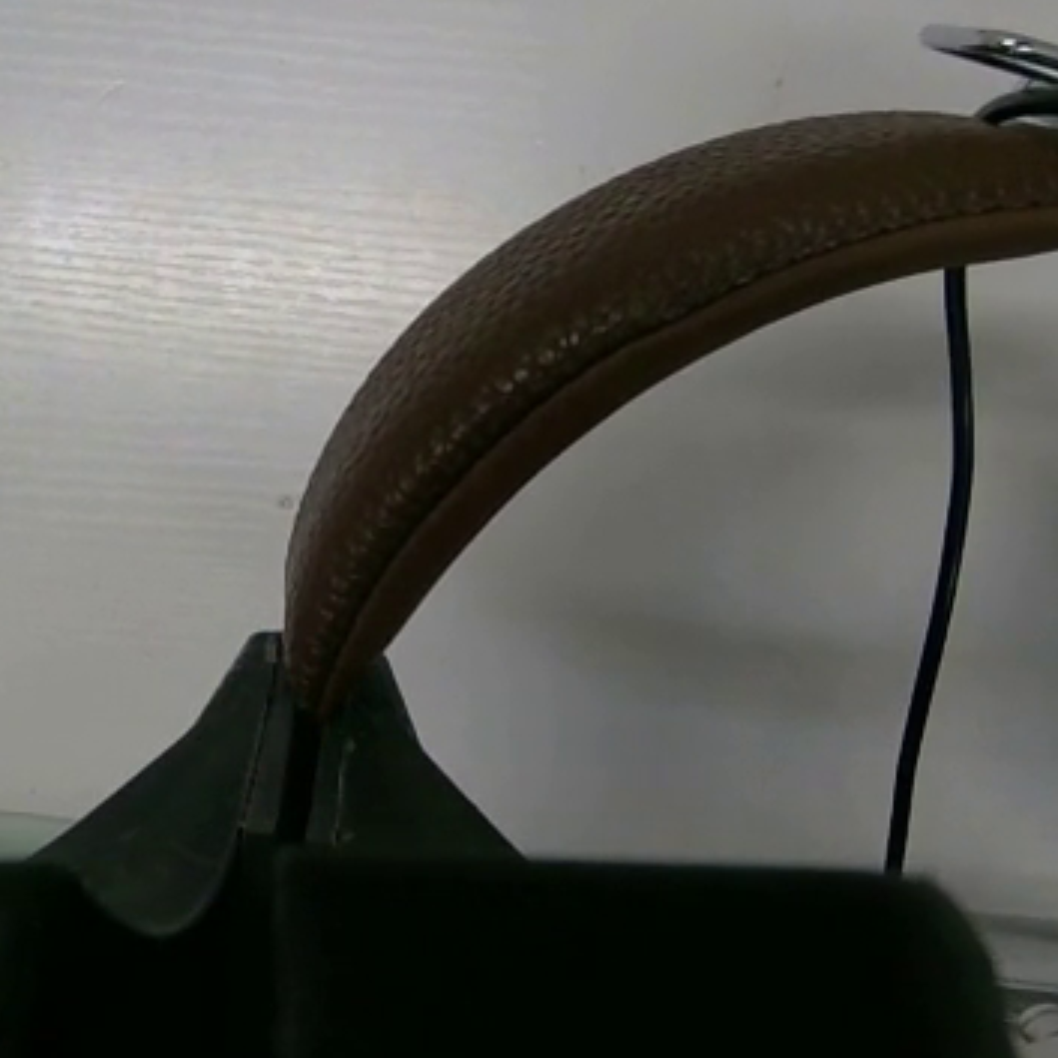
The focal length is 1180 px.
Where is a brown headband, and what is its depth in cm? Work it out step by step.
Pixel: (750, 226)
Opposite edges: (291, 551), (999, 129)
Span in the image = sqrt((999 - 291)^2 + (551 - 129)^2) = 824 px
Real span: about 7.5 cm
Depth = focal length * real span / span in the image = 1180 * 7.5 / 824 = 10.7 cm
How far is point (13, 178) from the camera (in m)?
0.276
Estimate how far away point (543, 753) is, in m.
0.282
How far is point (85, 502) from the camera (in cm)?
28.4
